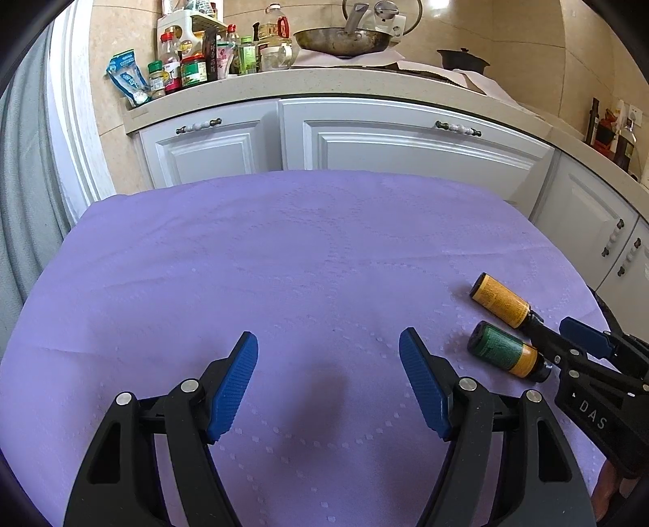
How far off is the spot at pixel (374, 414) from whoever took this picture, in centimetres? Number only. 12.0
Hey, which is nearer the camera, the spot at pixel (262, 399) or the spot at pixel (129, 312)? spot at pixel (262, 399)
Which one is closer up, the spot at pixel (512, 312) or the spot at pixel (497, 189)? spot at pixel (512, 312)
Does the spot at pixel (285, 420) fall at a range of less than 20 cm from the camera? yes
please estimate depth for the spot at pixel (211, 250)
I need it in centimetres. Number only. 21.8
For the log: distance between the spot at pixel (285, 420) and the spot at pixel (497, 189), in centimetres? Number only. 72.6
